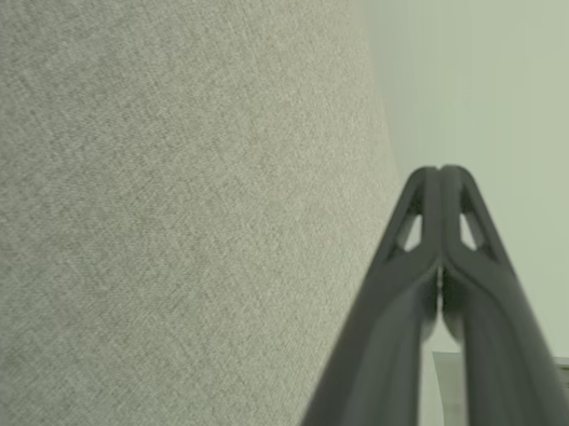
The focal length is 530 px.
Q1. What distance separates the surface at (50,25) from the camera? No need to be exact.
A1. 16 cm

Q2. The surface at (50,60) closer than the surface at (152,76)? Write 1 for yes and 0 for no.
A2. 1

Q3. The surface at (50,25) and the surface at (424,51): distance? No need to be exact.
A3. 65 cm

Q4. hey which is further back, the surface at (263,189) or the surface at (351,247)
A4. the surface at (351,247)

Q5. Measure how far the surface at (187,260) and the surface at (50,60) are from each other. No need to be exact.
A5. 9 cm

Q6. Camera-to-surface at (187,260) range? No need to be exact.
A6. 22 cm

Q7. From where this photo was taken, how far away is the surface at (424,51)? No need to be exact.
A7. 73 cm

